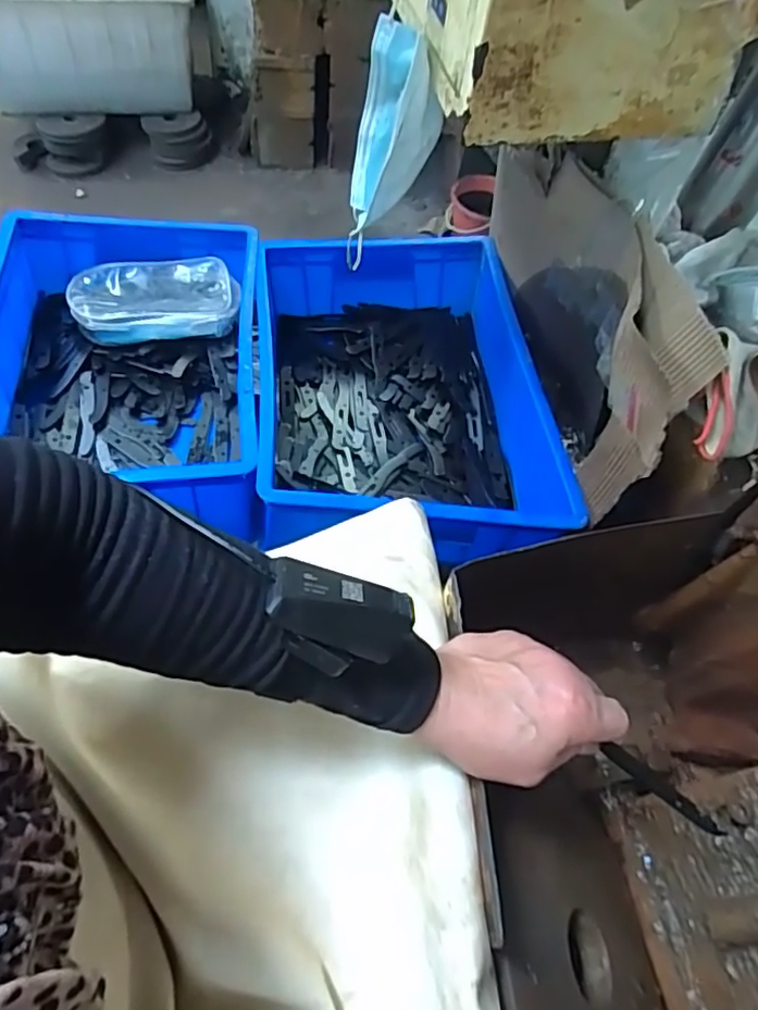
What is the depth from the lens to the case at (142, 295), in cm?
80.8
